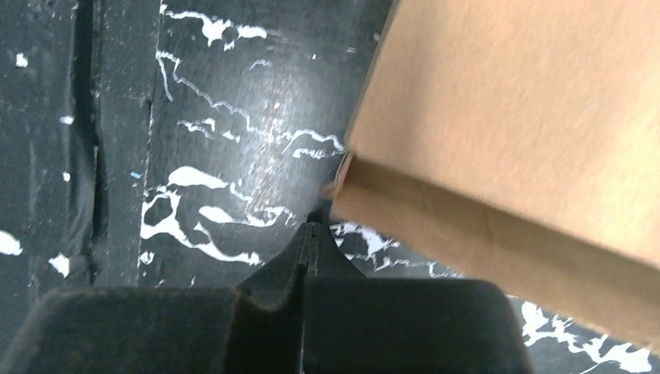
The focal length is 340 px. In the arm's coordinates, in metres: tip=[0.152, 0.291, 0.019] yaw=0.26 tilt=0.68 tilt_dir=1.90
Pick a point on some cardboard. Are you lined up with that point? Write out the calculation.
Cardboard: at (500, 171)
Where the gripper would land if lowered straight down: (313, 228)
Error right in the picture ~ 0.051 m
Error up in the picture ~ 0.035 m
Picture right, in the arm's axes = (cos(yaw), sin(yaw)) = (cos(0.26), sin(0.26)) = (0.966, 0.257)
Picture up, in the arm's axes = (-sin(yaw), cos(yaw)) = (-0.257, 0.966)
Move = error right * picture right + error up * picture up = 0.051 * (0.966, 0.257) + 0.035 * (-0.257, 0.966) = (0.040, 0.047) m
New position = tip + move = (0.152, 0.291) + (0.040, 0.047) = (0.192, 0.338) m
Length of the move = sqrt(0.040**2 + 0.047**2) = 0.062 m
Lined up (within 0.02 m)? 0.062 >= 0.02, so no
